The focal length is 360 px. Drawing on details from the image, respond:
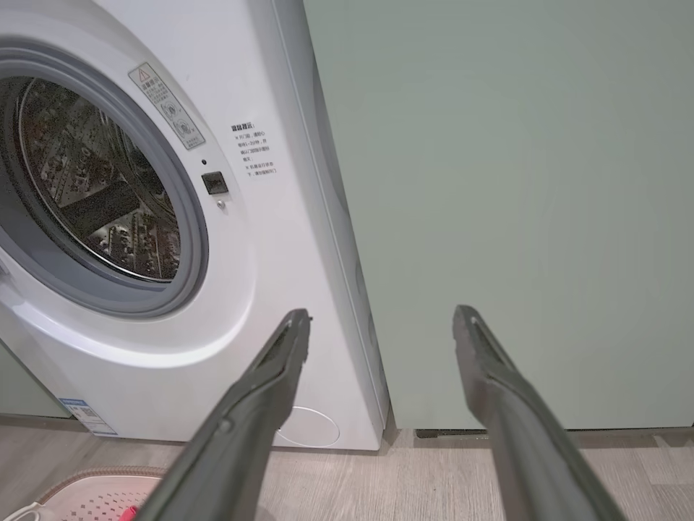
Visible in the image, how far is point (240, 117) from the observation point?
0.33m

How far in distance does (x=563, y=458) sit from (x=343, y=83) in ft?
1.02

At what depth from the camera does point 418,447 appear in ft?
1.98

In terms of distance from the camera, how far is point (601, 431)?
54.0 centimetres

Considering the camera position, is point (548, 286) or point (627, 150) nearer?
point (627, 150)

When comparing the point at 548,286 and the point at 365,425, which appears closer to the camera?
the point at 548,286

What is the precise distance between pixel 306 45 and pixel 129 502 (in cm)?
66.7

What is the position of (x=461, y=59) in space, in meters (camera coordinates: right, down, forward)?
(0.093, -0.163, 0.276)

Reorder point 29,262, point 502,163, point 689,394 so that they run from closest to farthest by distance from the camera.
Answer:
point 502,163
point 689,394
point 29,262

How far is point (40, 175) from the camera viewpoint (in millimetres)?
546

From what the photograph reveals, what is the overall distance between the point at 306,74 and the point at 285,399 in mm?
304

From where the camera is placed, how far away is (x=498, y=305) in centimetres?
39.1

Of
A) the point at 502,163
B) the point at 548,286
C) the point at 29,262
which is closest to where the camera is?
the point at 502,163

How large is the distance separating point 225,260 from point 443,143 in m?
0.29

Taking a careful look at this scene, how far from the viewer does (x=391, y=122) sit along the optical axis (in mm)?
312

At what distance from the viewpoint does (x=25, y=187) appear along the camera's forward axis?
1.728 ft

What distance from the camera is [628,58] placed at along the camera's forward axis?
252 millimetres

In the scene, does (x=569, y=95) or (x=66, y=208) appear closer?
(x=569, y=95)

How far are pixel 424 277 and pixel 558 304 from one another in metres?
0.15

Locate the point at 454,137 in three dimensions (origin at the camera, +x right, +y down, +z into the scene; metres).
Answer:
(0.096, -0.109, 0.308)

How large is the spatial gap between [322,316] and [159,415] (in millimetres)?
431

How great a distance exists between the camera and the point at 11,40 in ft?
1.16

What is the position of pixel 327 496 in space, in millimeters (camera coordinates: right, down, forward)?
(-32, 381, 567)
